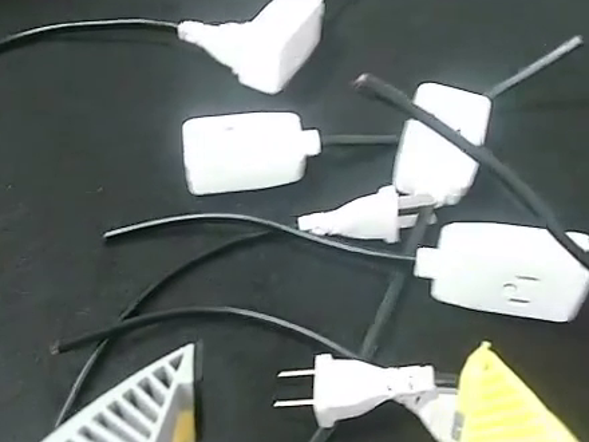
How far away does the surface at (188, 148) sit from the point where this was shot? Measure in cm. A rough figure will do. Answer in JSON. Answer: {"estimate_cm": 24}
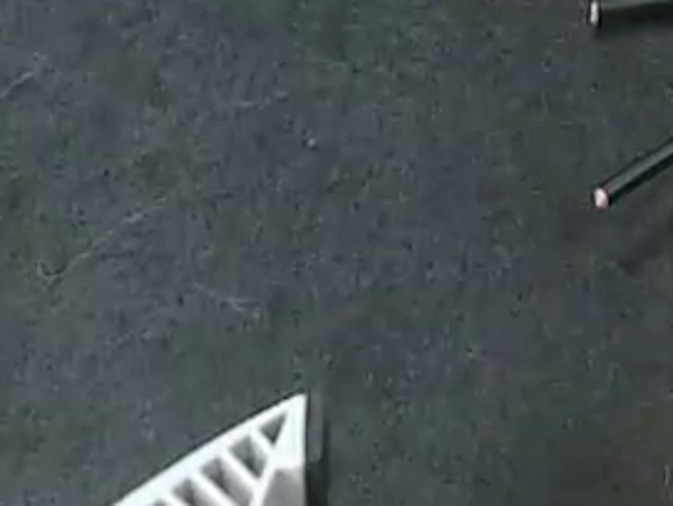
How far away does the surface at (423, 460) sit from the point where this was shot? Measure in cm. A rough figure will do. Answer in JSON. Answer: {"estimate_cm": 19}
